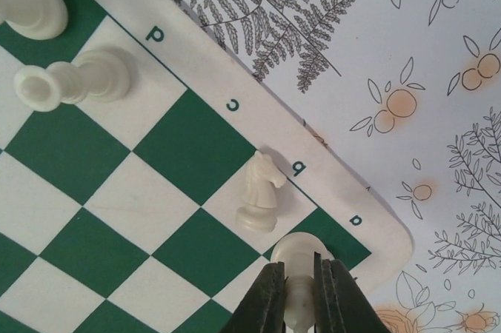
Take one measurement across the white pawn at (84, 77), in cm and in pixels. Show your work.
Physical size ≈ 3.8 cm
Endpoints: (14, 89), (128, 71)
Apparent size = √((128 − 14)² + (89 − 71)²) = 115 px
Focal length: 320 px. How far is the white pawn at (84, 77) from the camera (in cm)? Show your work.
Depth = focal length × physical size ÷ apparent size = 320 × 3.8 ÷ 115 = 10.6 cm
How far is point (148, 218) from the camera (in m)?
0.143
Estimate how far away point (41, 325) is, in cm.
16.2
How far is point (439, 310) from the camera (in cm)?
16.9
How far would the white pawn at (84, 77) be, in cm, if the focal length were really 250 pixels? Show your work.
Depth = focal length × physical size ÷ apparent size = 250 × 3.8 ÷ 115 = 8.3 cm
